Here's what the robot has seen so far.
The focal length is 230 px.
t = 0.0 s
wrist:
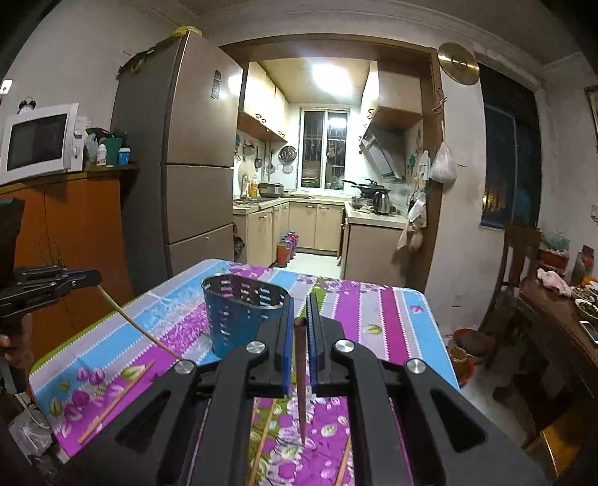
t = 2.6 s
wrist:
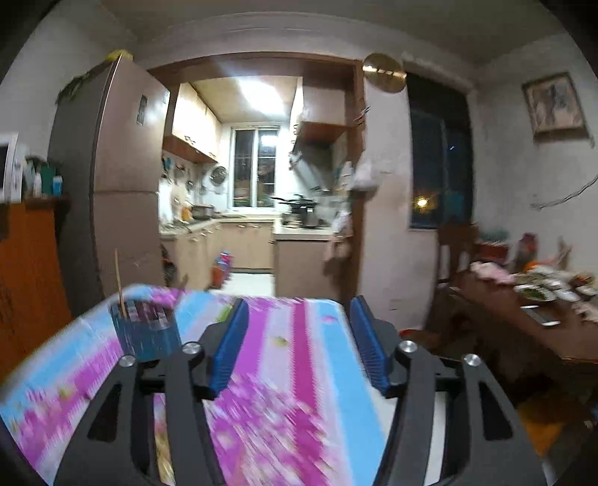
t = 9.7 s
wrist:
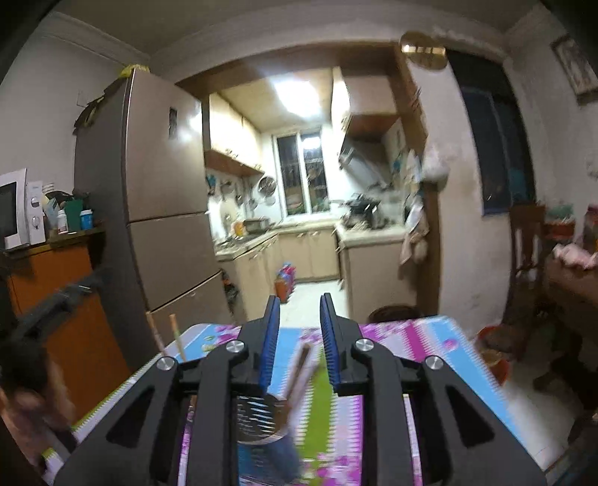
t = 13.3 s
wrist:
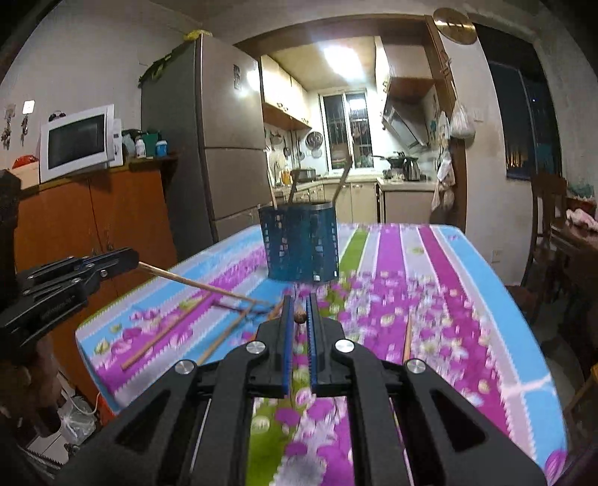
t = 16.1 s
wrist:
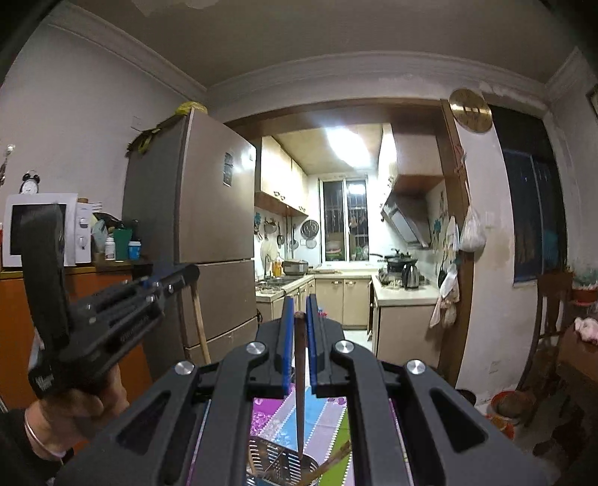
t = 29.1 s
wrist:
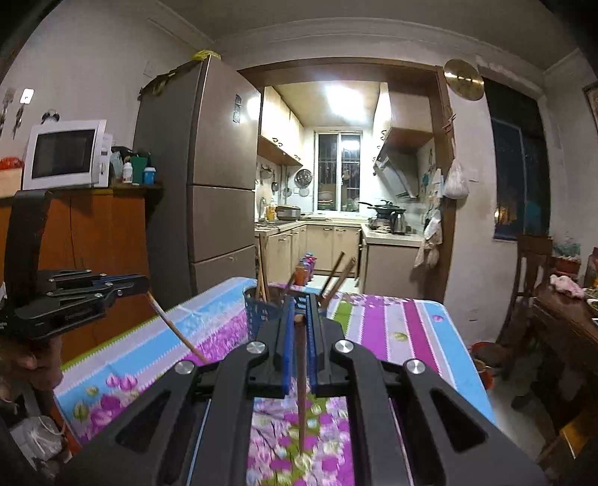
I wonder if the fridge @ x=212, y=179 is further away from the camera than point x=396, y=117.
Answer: no
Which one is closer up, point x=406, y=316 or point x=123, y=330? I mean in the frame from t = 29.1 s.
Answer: point x=406, y=316
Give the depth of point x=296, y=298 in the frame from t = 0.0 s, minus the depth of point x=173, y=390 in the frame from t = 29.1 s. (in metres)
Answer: 0.547 meters
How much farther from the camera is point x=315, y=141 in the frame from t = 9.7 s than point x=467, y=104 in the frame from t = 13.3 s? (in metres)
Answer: 2.370 meters
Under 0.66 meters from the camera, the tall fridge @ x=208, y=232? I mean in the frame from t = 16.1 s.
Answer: no
